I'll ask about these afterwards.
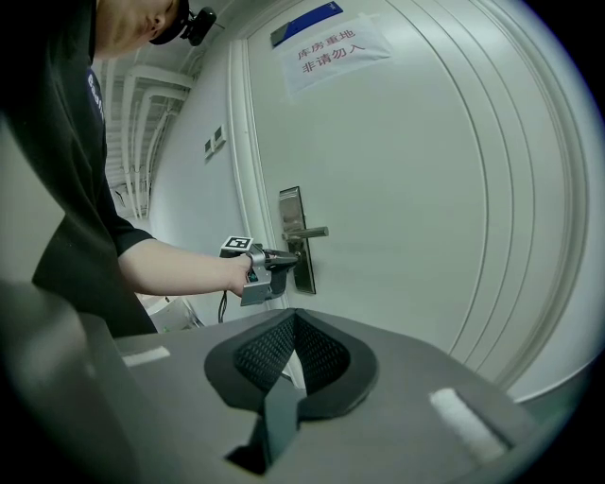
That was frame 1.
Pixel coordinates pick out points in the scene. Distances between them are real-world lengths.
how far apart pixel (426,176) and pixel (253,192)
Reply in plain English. Close to 487 millimeters.
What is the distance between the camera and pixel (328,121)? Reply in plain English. The camera is 295 millimeters from pixel (328,121).
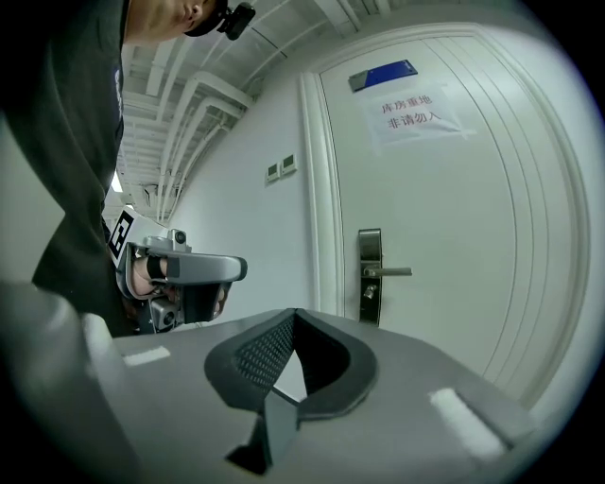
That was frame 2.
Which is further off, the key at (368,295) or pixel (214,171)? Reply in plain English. Pixel (214,171) is further.
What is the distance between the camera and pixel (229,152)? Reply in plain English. It's about 1030 millimeters away.
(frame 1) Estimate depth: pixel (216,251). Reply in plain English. 728 millimeters or so.
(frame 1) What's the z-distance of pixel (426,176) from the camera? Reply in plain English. Roughly 225 millimeters.
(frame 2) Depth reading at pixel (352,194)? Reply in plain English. Around 475 millimeters.
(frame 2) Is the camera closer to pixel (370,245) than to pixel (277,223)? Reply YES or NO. YES
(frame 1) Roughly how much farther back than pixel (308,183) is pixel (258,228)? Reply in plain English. Pixel (258,228) is farther by 113 millimeters.
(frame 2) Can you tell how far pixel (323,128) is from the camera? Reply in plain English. The depth is 513 millimeters.
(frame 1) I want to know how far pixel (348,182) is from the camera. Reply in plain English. Close to 319 millimeters.
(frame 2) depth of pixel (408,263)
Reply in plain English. Pixel (408,263) sits about 378 millimeters away.
